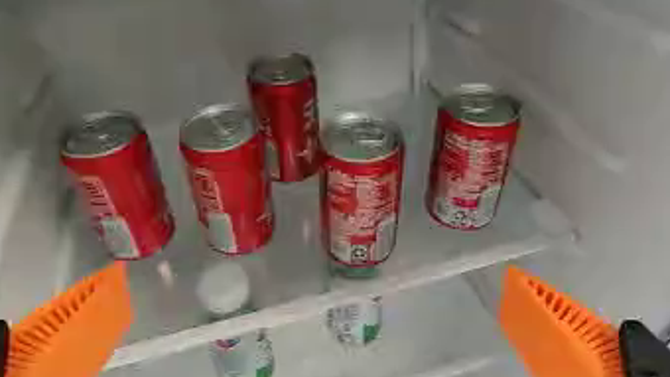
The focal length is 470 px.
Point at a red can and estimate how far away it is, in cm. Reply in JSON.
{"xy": [109, 154], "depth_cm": 30.1}
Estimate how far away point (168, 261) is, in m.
0.381
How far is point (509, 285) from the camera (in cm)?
17.9
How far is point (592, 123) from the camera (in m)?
0.329
